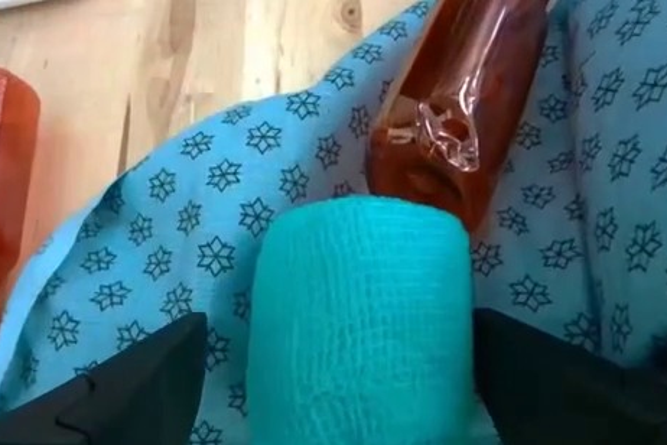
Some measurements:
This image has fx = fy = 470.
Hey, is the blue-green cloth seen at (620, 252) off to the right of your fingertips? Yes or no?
yes
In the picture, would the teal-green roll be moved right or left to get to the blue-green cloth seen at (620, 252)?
right
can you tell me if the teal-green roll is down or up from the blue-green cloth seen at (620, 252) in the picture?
down
